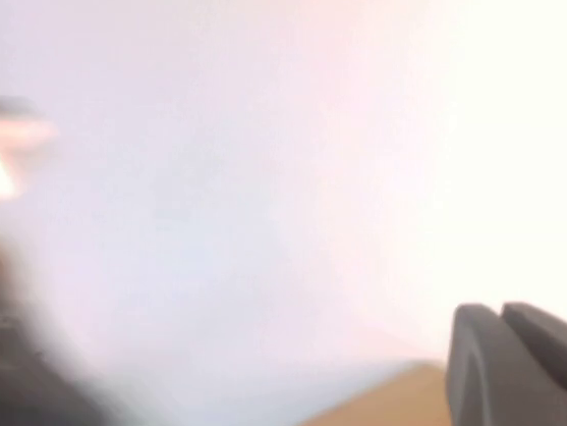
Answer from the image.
How far does the spot at (499, 323) lie from the point of view of this shot in cm? 10.2 cm.
Which is closer: the spot at (559, 410), the spot at (459, 390)? The spot at (559, 410).
Between the spot at (83, 367) and the spot at (533, 417), which is at greater depth? The spot at (83, 367).
